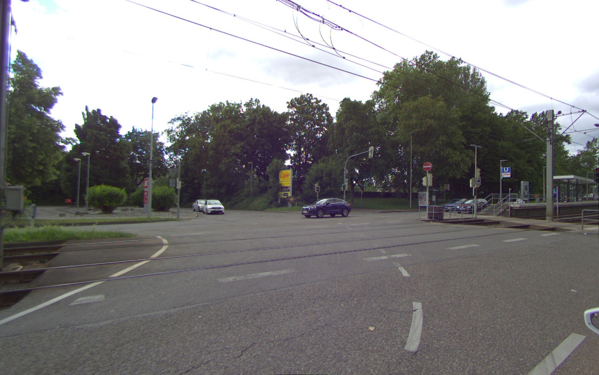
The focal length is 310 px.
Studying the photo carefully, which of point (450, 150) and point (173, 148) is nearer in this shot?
point (450, 150)

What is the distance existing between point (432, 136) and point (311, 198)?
1919 centimetres

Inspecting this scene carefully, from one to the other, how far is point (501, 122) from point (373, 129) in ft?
87.5

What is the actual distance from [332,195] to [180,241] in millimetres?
30743

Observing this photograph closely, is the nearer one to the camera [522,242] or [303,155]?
[522,242]

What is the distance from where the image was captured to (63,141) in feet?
61.2

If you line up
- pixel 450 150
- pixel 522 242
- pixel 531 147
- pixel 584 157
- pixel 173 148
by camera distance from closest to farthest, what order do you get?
pixel 522 242 → pixel 450 150 → pixel 531 147 → pixel 173 148 → pixel 584 157

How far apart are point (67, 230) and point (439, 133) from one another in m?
43.1

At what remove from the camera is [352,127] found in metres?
41.5

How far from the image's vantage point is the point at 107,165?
1723 inches

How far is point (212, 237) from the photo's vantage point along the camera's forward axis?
9.17 m

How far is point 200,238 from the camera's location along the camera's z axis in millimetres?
8772

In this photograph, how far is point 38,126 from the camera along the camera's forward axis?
18085mm

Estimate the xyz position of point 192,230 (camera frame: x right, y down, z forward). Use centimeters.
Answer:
(-391, 140, 1100)

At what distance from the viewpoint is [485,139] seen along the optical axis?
157 feet

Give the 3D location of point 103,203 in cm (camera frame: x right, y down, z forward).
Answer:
(-1689, 112, 2616)

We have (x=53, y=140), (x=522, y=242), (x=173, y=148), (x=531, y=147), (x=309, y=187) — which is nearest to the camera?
(x=522, y=242)

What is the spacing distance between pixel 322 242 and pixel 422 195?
38280mm

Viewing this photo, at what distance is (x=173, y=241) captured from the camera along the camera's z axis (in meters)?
8.23

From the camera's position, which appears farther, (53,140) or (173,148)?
(173,148)

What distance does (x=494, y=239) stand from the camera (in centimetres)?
975

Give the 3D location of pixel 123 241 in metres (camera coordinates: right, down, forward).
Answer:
(-4.82, 1.33, 8.29)

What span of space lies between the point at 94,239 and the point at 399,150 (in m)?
49.2
